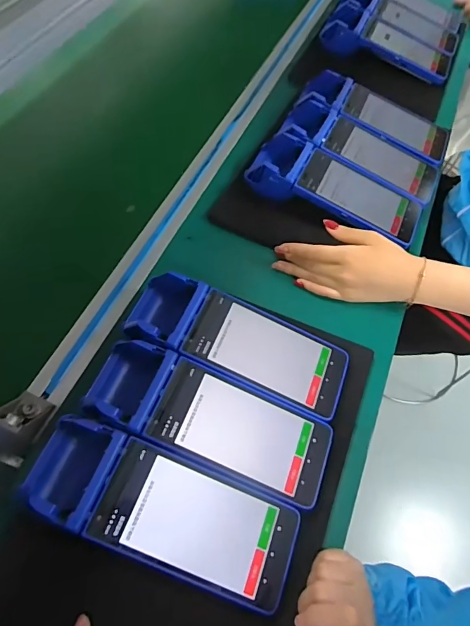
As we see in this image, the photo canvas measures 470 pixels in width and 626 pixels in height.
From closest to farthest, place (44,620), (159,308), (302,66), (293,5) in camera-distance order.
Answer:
(44,620), (159,308), (302,66), (293,5)

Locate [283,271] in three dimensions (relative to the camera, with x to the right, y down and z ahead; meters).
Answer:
(0.059, -0.051, 0.495)

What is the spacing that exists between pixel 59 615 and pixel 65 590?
0.02 m

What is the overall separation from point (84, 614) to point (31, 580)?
0.06 metres

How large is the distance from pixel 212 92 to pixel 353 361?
0.60 meters

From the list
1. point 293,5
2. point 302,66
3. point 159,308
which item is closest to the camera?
point 159,308

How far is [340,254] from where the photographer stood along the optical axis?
45.4 centimetres

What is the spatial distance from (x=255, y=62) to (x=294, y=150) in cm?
37.6

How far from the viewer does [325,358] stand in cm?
41.3

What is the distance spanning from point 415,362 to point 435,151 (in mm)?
858

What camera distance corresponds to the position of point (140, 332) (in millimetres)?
382

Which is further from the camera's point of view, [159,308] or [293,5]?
[293,5]

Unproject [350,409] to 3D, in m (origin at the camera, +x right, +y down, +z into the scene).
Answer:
(0.115, 0.097, 0.408)

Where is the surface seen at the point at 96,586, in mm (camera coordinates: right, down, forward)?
(-106, 210, 312)

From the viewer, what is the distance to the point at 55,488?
1.122 feet

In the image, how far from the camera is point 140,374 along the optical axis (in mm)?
408

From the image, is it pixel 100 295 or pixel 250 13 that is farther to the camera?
pixel 250 13

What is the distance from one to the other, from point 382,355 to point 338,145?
294 millimetres

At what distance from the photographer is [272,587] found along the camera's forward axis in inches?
12.39

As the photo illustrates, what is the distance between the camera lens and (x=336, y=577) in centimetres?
31.1

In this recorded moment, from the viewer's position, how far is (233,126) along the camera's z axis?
63.1 centimetres

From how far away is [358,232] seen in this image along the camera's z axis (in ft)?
1.52

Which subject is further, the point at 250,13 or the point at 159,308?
the point at 250,13
